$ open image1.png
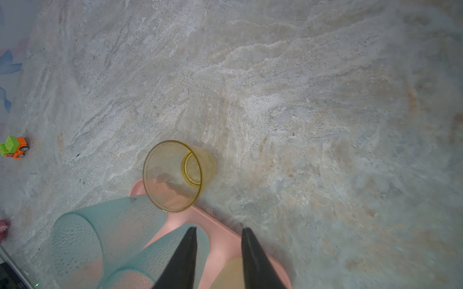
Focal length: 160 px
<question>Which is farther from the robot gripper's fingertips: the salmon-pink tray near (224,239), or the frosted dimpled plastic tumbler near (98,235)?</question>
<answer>The salmon-pink tray.</answer>
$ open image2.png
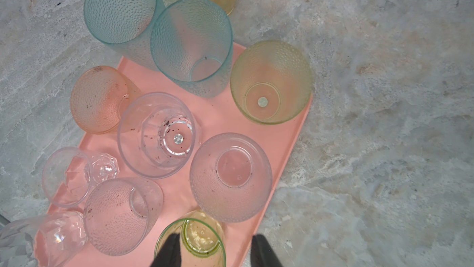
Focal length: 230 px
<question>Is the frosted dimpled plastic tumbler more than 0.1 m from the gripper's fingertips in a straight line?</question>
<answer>Yes.</answer>
